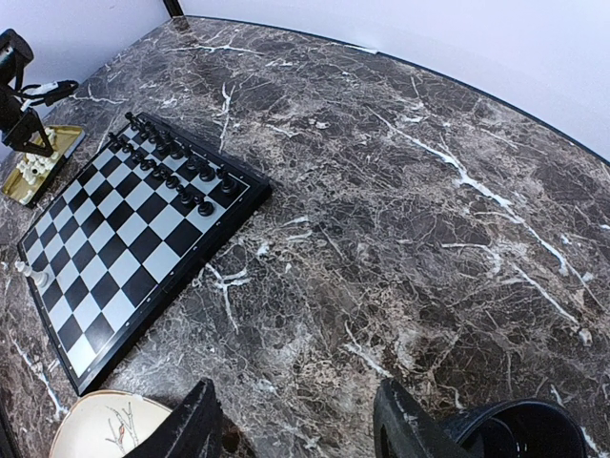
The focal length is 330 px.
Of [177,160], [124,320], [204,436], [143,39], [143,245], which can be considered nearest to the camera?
[204,436]

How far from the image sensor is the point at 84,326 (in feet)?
0.889

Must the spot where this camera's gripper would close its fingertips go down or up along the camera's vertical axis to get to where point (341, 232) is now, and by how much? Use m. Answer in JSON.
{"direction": "up", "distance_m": 0.050}

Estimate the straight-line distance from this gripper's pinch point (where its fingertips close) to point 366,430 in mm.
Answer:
152

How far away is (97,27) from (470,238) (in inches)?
35.80

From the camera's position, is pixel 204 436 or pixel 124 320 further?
pixel 124 320

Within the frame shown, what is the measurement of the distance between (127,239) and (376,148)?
0.281 m

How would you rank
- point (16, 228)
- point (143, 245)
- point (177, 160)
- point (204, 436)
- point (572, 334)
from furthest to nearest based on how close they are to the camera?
point (16, 228)
point (177, 160)
point (143, 245)
point (572, 334)
point (204, 436)

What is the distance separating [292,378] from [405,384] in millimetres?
86

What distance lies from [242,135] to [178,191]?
0.110 metres

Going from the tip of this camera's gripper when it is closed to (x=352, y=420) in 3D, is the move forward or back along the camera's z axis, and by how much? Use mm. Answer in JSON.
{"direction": "forward", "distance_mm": 115}

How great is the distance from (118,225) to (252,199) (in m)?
0.158

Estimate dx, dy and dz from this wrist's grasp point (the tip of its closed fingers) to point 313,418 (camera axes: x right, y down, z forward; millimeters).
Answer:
(12, 87, 121)

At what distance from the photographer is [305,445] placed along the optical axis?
0.205 metres

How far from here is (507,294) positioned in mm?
228

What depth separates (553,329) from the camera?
0.203 m

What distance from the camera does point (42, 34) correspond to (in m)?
0.513

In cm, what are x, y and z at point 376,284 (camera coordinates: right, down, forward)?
(6.5, 4.4, 25.8)

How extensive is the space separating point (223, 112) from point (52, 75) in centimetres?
57.8

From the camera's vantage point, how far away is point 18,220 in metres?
0.414

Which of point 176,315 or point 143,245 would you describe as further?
point 143,245

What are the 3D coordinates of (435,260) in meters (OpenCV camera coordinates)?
(0.117, 0.025, 0.258)

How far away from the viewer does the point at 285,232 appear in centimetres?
30.0

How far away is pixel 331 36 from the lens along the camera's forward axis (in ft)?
1.625

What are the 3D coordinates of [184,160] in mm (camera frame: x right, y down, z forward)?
(-129, -80, 356)

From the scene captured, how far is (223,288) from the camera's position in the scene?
0.283 meters

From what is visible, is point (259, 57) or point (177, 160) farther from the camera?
point (259, 57)
